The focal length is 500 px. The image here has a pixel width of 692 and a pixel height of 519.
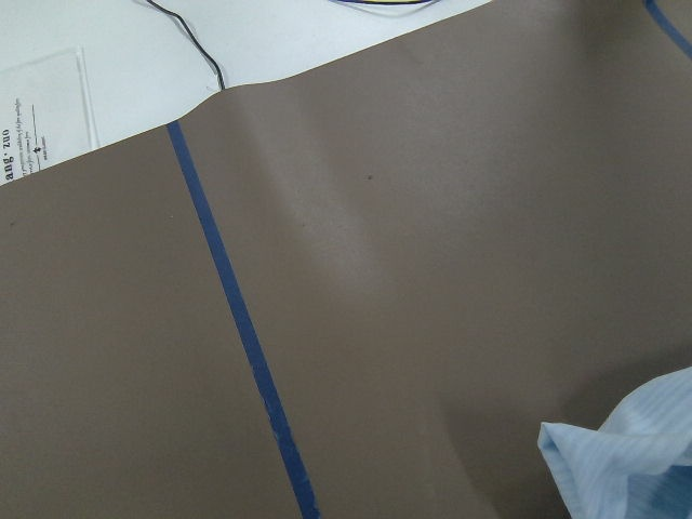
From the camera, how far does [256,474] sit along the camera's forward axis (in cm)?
29.0

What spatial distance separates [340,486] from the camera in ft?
0.93

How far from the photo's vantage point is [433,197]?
35.7cm

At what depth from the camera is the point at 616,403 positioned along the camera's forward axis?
292 millimetres

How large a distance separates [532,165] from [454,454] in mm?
207

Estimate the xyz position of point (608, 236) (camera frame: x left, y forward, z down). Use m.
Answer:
(-0.175, 0.336, -0.018)

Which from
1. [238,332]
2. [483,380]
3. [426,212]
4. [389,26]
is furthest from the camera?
[389,26]

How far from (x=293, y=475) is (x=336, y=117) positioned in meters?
0.26

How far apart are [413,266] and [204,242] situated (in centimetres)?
14.6

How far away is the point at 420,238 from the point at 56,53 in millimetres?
510

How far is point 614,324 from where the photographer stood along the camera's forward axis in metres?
0.31

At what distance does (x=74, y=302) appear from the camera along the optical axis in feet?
1.12

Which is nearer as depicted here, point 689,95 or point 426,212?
point 426,212

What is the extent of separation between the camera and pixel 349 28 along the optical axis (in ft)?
1.88

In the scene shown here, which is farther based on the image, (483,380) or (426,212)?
(426,212)

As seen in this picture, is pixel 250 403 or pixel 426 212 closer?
pixel 250 403

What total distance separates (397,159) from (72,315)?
250mm

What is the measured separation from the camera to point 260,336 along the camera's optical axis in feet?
1.06

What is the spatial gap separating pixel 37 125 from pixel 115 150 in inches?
8.73

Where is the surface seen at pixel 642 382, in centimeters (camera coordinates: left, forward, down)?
(-17.5, 29.6, 7.1)

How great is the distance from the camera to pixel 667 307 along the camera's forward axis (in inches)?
12.34

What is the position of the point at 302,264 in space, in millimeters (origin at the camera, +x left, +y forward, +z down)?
(30, 341, 1)

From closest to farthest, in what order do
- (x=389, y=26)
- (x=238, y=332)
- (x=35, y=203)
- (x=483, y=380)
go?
(x=483, y=380) → (x=238, y=332) → (x=35, y=203) → (x=389, y=26)
